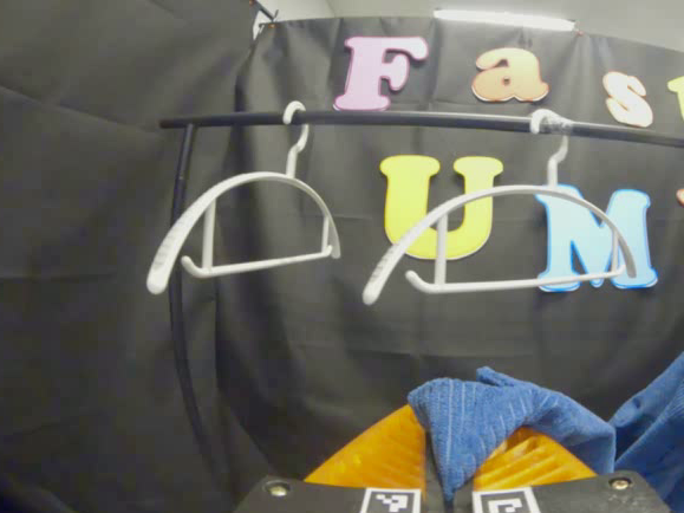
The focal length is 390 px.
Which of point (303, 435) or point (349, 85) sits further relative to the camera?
point (349, 85)

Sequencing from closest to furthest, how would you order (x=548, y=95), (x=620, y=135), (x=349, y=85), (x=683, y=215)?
(x=620, y=135), (x=683, y=215), (x=548, y=95), (x=349, y=85)

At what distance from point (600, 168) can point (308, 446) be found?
3.643 ft

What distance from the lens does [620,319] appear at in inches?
26.76

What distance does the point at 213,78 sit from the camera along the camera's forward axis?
3.503ft

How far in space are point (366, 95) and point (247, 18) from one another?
657 millimetres

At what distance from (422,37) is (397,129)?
17.44 inches

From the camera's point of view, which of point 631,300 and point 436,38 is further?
point 436,38

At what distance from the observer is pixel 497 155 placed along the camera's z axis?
888 mm

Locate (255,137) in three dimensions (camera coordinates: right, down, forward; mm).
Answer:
(-289, -409, 1124)

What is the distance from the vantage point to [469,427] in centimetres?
10.2

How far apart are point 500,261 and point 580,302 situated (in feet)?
0.737

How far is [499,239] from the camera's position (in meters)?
0.854

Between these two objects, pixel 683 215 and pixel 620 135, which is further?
pixel 683 215

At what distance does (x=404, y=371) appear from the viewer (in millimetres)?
826

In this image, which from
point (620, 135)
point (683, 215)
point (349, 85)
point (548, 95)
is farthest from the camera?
point (349, 85)

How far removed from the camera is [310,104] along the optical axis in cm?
110.8

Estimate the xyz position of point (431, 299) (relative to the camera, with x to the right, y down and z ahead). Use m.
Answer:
(0.199, 0.114, 0.836)

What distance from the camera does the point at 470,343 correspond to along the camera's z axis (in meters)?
0.787

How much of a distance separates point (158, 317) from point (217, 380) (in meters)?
0.252

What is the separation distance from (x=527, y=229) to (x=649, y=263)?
1.074 ft

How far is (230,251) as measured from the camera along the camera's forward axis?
1.070m

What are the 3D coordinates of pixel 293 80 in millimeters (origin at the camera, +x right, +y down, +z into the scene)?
(-193, -647, 1134)
